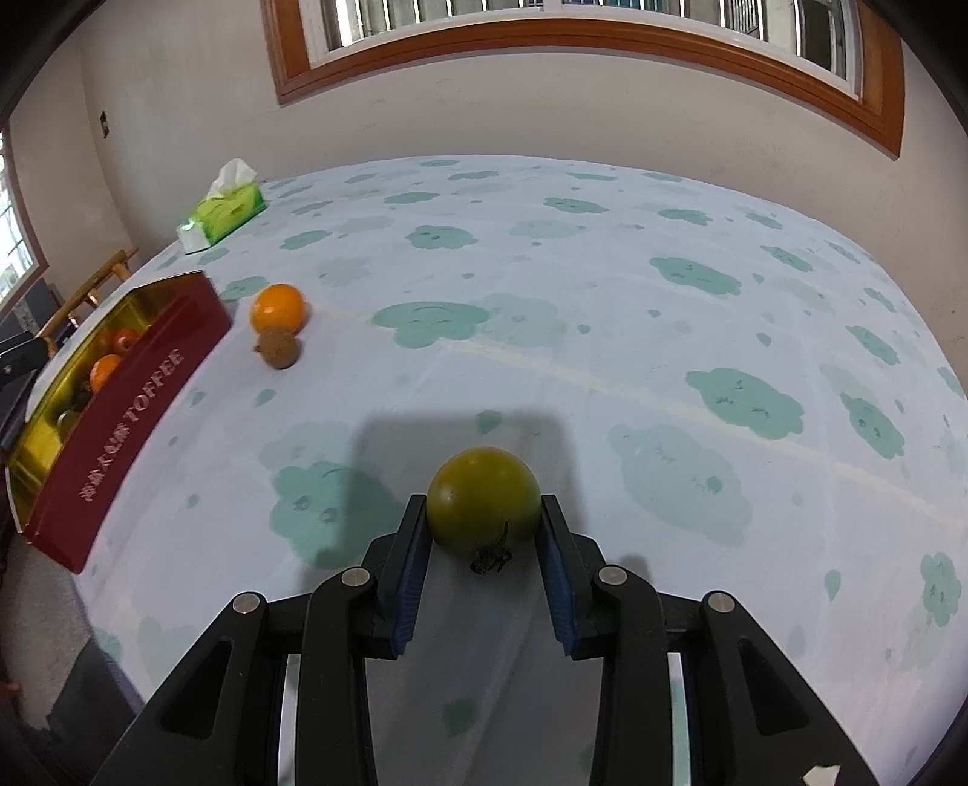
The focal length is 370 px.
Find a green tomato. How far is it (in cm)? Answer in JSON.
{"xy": [483, 496], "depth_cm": 9.9}
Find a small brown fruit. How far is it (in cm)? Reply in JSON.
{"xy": [279, 351], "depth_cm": 18.2}
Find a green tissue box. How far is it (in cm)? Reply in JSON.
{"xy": [221, 209], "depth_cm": 39.2}
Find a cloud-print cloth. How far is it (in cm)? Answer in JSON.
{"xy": [605, 303], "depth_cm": 20.7}
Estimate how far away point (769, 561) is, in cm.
10.3
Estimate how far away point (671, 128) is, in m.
0.476
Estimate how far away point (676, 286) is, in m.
0.217
